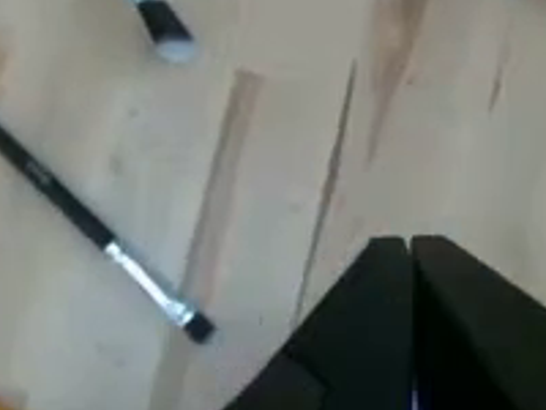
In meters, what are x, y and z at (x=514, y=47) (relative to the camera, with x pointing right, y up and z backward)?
(0.094, 0.061, -0.337)

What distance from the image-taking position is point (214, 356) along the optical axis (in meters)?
0.332

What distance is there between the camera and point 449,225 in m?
0.332

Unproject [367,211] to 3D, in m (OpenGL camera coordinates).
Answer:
(0.036, -0.002, -0.334)

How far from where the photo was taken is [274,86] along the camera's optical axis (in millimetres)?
342

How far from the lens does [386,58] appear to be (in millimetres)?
340

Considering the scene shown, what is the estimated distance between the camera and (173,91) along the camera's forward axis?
0.345 metres

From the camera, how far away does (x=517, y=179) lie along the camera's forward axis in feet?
1.088

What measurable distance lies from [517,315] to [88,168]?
0.277m

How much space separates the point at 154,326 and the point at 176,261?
2.5cm

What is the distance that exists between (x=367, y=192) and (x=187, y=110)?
0.248ft

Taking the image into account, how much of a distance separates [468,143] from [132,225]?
0.428 ft

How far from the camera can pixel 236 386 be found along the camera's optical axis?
331 mm

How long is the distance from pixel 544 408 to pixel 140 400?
279mm

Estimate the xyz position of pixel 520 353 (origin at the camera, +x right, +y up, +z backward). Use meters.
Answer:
(0.021, -0.013, -0.076)

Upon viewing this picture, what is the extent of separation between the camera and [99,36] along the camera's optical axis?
349 mm

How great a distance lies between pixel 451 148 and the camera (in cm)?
33.5

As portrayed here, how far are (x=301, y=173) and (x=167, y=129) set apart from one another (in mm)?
54
